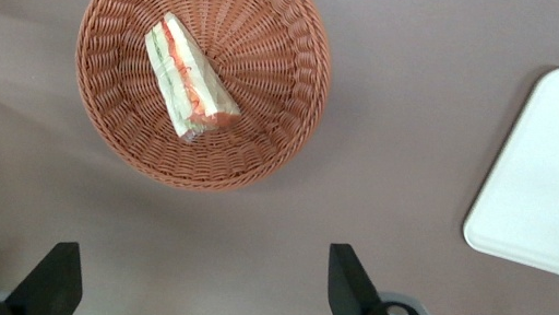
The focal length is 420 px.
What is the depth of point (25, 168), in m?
0.597
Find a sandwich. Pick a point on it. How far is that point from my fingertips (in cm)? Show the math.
Where the fingertips would meet: at (208, 249), depth ~ 16.3 cm
Sandwich: at (189, 81), depth ~ 44.4 cm
Ahead = object depth - fingertip depth = 44.4 - 16.3 = 28.1 cm
Right of the fingertips ~ -4.1 cm
Down from the fingertips ~ -8.6 cm
Total distance = sqrt(ahead**2 + right**2 + down**2) = sqrt(28.1**2 + (-4.1)**2 + (-8.6)**2) = 29.7 cm
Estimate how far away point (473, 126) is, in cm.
54.2
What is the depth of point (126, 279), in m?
0.640
